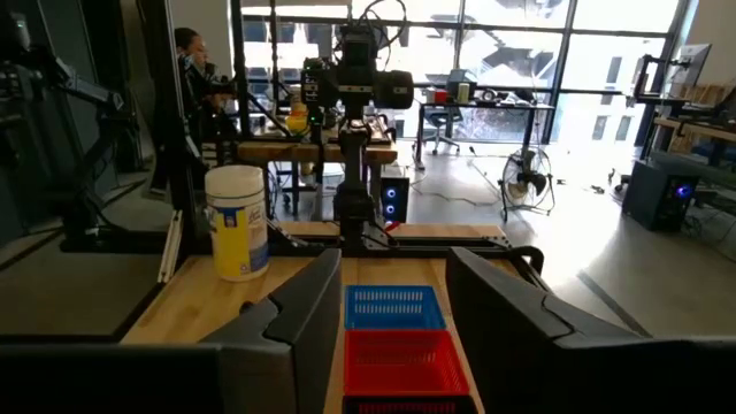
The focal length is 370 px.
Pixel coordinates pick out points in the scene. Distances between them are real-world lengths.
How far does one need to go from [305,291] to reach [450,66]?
184.44 inches

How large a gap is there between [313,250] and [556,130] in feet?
15.265

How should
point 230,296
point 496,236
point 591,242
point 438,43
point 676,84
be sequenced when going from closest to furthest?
1. point 230,296
2. point 496,236
3. point 591,242
4. point 676,84
5. point 438,43

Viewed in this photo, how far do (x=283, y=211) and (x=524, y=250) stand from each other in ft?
8.599

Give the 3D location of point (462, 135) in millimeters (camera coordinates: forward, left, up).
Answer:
(4430, -1151, 833)

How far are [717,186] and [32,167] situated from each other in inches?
202.61

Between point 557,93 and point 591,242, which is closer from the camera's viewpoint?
point 591,242

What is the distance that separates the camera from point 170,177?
0.756m

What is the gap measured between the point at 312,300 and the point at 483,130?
465.0cm

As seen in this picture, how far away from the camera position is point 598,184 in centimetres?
371.4

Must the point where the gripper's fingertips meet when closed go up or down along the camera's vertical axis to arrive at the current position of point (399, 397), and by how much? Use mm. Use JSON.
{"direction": "down", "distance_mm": 206}

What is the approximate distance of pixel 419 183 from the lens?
12.749 ft

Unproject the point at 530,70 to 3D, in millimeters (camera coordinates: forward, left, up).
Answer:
(4400, -1952, 1592)

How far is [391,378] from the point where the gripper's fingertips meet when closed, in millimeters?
475

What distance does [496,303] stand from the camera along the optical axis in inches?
2.97

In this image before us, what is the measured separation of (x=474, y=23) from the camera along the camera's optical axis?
4.212m

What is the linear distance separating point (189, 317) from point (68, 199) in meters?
0.401

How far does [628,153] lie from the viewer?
4.474 meters

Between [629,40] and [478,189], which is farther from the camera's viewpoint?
[629,40]

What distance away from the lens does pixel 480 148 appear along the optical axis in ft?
14.719

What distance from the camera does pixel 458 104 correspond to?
12.200 feet

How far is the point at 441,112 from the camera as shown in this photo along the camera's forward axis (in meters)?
4.299

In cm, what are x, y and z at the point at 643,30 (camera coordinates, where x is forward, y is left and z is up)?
(428.3, -321.2, 202.2)

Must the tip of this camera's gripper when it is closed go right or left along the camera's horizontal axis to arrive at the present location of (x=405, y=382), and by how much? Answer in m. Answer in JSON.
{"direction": "right", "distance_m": 0.045}

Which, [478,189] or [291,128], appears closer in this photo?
[291,128]

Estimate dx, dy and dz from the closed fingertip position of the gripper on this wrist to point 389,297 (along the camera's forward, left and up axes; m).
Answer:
(0.540, -0.031, -0.140)

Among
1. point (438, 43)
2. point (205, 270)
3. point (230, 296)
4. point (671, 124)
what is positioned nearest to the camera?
point (230, 296)
